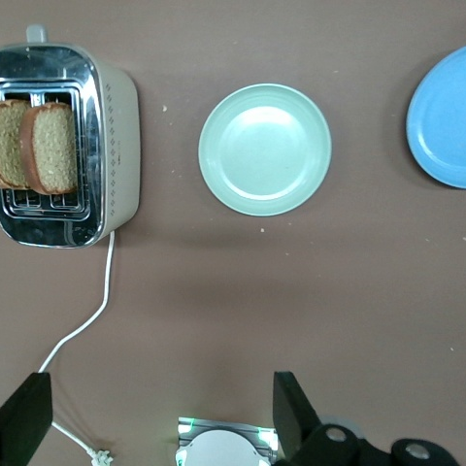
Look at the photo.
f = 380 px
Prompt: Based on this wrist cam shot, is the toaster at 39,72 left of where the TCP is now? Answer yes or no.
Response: yes

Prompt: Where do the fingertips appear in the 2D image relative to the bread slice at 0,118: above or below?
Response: below

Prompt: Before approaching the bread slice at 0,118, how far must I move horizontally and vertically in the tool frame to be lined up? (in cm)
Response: 20.8 centimetres left, 17.5 centimetres up

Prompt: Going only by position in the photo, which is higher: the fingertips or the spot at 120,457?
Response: the fingertips

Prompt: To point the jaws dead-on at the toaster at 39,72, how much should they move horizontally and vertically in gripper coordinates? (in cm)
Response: 16.6 centimetres left, 23.2 centimetres up

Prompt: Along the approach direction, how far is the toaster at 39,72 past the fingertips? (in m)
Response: about 0.298 metres

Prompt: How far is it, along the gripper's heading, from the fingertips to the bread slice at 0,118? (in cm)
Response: about 28.5 centimetres

